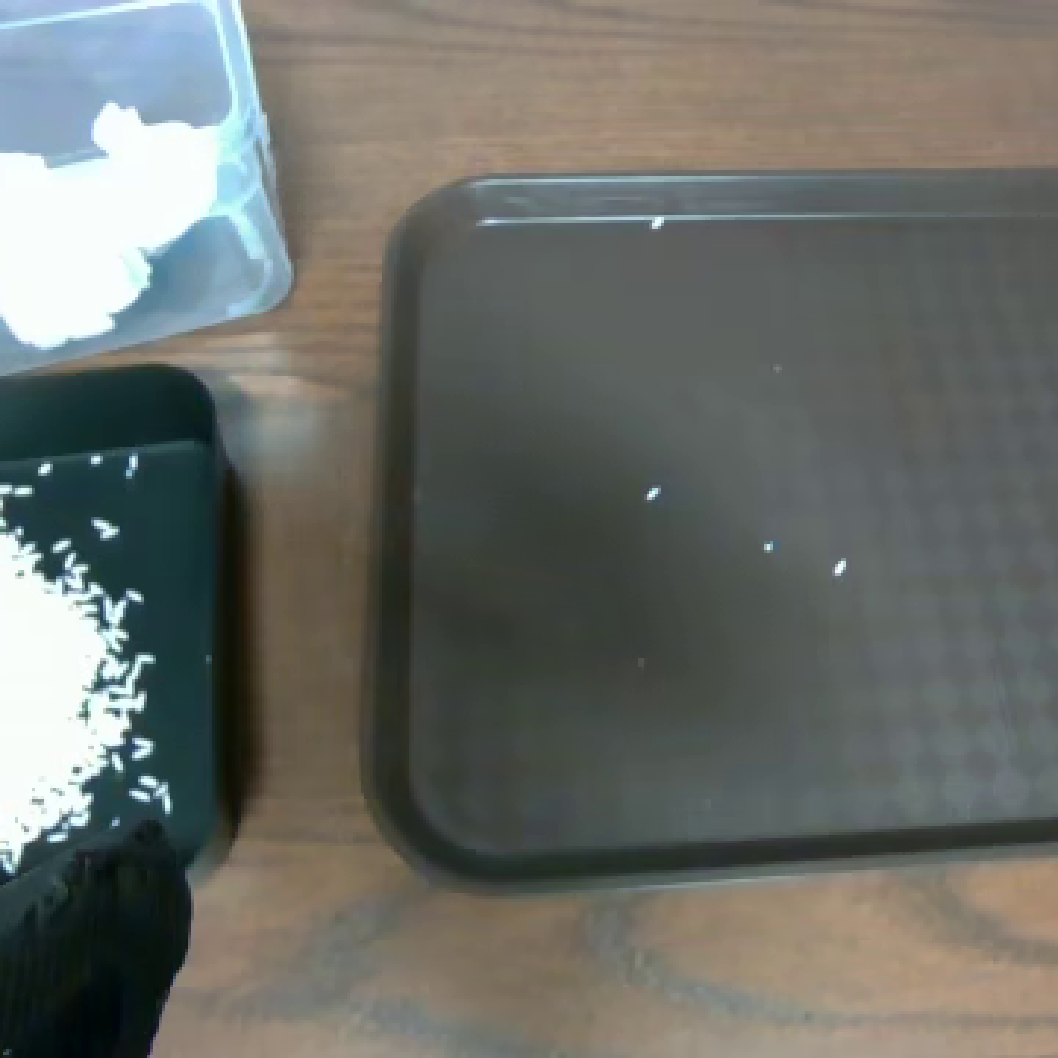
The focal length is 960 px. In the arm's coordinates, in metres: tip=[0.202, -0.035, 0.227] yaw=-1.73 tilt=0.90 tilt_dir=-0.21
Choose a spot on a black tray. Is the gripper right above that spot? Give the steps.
Black tray: at (980, 383)
Where the gripper would land: (570, 950)
Gap right in the picture ≈ 0.165 m
Gap up in the picture ≈ 0.222 m
Picture right, in the arm's axes = (cos(yaw), sin(yaw)) = (cos(-1.73), sin(-1.73)) = (-0.159, -0.987)
Picture up, in the arm's axes = (-sin(yaw), cos(yaw)) = (0.987, -0.159)
Move = gap right × picture right + gap up × picture up = 0.165 × (-0.159, -0.987) + 0.222 × (0.987, -0.159) = (0.193, -0.198) m
Goal = tip + move = (0.202, -0.035) + (0.193, -0.198) = (0.395, -0.233) m
Distance to move = √(0.193² + (-0.198)²) = 0.277 m
Lined up (within 0.02 m)? 0.277 ≥ 0.02, so no
